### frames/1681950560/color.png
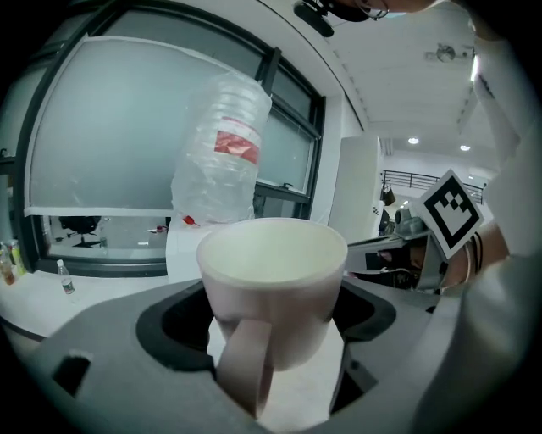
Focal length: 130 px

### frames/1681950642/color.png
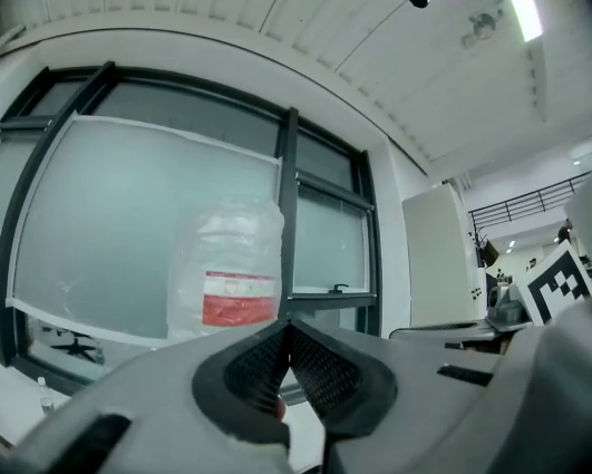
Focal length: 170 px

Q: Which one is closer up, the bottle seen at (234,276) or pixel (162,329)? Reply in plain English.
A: Looks like the bottle seen at (234,276).
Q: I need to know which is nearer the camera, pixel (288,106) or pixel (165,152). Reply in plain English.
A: Pixel (165,152) is in front.
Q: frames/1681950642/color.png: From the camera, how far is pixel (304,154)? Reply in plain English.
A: That's 1.357 metres.
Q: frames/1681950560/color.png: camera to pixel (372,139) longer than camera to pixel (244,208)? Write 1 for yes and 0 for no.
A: 1
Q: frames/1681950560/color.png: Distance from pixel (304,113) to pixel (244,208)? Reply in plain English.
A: Looks like 1.626 metres.
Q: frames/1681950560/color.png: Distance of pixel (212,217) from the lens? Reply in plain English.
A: Approximately 0.325 metres.
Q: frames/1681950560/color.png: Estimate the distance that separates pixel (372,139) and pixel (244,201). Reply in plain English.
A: Around 1.402 metres, point to point.
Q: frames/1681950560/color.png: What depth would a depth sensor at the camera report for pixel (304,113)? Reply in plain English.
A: It's 1.301 metres away.
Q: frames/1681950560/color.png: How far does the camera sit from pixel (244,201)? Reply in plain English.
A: Maybe 0.383 metres.
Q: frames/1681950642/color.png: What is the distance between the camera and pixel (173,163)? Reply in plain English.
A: Its depth is about 0.758 metres.
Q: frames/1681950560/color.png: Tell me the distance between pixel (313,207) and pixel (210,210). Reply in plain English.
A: Roughly 1.306 metres in a straight line.
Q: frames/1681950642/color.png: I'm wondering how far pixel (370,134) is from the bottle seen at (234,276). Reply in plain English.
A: Just about 1.753 metres.
